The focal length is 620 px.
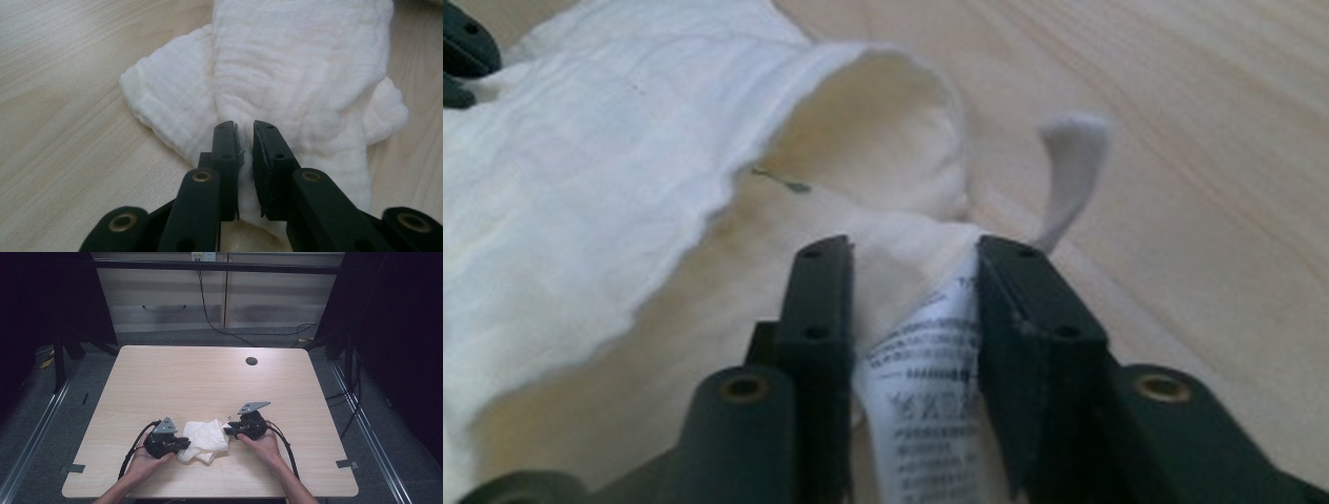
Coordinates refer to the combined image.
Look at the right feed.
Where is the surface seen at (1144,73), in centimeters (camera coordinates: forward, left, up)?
(14.6, -6.0, 4.2)

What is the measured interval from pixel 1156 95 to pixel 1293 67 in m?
0.031

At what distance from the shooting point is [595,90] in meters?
0.128

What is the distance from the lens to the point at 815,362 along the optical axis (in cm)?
7.3

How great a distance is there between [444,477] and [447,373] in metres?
0.014

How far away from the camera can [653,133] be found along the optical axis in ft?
0.381

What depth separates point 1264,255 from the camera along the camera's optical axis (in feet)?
0.394

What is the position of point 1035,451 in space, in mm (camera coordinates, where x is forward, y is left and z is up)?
(75, -18, -24)

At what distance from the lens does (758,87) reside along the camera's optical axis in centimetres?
11.8

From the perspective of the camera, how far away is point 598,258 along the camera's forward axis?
9.6 centimetres

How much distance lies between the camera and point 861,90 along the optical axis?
0.388 ft

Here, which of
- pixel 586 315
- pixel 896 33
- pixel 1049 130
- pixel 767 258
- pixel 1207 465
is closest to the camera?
pixel 1207 465

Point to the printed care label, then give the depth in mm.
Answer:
[927,425], 89 mm

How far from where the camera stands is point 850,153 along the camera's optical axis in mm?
120

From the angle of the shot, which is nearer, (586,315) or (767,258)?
(586,315)

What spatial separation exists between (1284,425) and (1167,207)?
0.148 feet

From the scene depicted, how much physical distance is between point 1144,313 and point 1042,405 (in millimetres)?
53

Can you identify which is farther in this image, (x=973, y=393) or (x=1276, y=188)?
(x=1276, y=188)
